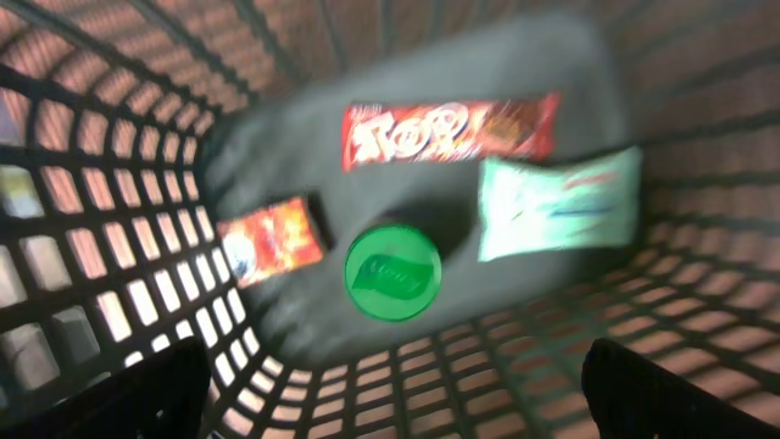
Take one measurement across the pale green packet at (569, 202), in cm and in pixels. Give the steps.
Physical size ≈ 12.9 cm
Edges: (480, 210), (637, 197)
Apparent size = √((637 - 480)² + (210 - 197)²) = 158 px
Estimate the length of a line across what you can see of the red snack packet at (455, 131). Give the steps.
Physical size ≈ 17.6 cm
Edges: (343, 138), (552, 126)
Apparent size = √((552 - 343)² + (138 - 126)²) = 209 px
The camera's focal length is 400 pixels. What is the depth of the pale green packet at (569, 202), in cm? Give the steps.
Depth = focal length · physical size / apparent size = 400 · 12.9 / 158 = 32.7 cm
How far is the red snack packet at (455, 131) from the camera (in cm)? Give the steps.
Depth = focal length · physical size / apparent size = 400 · 17.6 / 209 = 33.7 cm
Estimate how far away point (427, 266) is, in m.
0.260
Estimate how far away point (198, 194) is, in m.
0.316
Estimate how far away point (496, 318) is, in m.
0.326
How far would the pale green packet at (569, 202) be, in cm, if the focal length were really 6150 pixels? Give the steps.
Depth = focal length · physical size / apparent size = 6150 · 12.9 / 158 = 502.1 cm
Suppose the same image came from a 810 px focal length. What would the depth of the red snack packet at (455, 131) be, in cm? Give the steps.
Depth = focal length · physical size / apparent size = 810 · 17.6 / 209 = 68.2 cm
